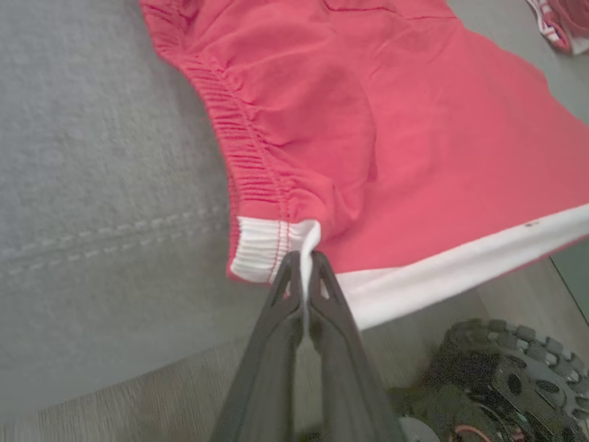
Say which is more distant from the camera: pixel x=154, y=144 or the shorts at x=401, y=141. Format: JSON -> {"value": "shorts at x=401, y=141"}
If I'm looking through this camera, how far away is pixel x=119, y=179 (cm)? Format: JSON -> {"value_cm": 12.1}
Depth-wise, pixel x=49, y=296 or pixel x=534, y=159: which comes first? Format: JSON -> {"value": "pixel x=49, y=296"}
What is the distance between the camera and pixel x=453, y=96 (cm)? Format: JSON -> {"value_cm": 18.8}
How far into the scene is pixel x=55, y=113, counting from the camera (cm)? Format: JSON -> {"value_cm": 11.6}
Could you estimate how far pixel x=332, y=70 is from the camera (cm)? Format: JSON -> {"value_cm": 12.6}
